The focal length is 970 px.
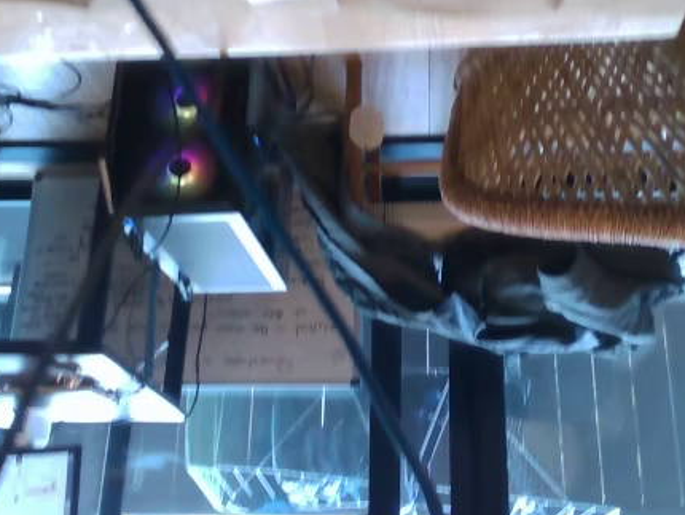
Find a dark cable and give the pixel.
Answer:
[225, 149]

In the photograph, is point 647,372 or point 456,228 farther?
point 647,372

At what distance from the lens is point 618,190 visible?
3.814 ft

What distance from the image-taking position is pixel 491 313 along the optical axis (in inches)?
80.76

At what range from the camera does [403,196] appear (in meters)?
2.15

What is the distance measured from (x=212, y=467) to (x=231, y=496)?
0.10 m

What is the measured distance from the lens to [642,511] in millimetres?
3274

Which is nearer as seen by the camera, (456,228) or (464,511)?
(456,228)

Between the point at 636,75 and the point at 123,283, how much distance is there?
1230 millimetres

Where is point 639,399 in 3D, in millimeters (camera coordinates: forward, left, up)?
(3351, -1022, -487)

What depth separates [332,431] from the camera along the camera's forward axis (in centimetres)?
306.0

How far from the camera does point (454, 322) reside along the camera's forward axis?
81.19 inches

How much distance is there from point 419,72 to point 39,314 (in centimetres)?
120.4

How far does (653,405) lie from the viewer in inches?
131.86

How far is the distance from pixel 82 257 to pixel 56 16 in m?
2.05

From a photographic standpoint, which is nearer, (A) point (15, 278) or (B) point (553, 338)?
(B) point (553, 338)

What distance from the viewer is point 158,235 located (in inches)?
73.47

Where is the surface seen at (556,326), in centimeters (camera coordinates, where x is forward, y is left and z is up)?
(211.2, -46.7, -14.9)
